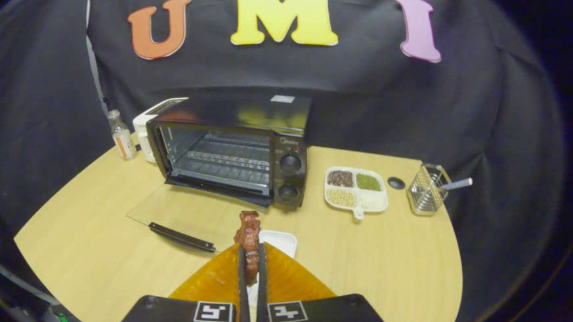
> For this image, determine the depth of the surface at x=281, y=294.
78 mm.
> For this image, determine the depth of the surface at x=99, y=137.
746 mm.
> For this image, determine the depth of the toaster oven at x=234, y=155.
534 mm.
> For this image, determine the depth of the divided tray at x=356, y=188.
477 mm.
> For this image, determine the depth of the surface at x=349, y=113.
683 mm.
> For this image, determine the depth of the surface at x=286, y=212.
435 mm.
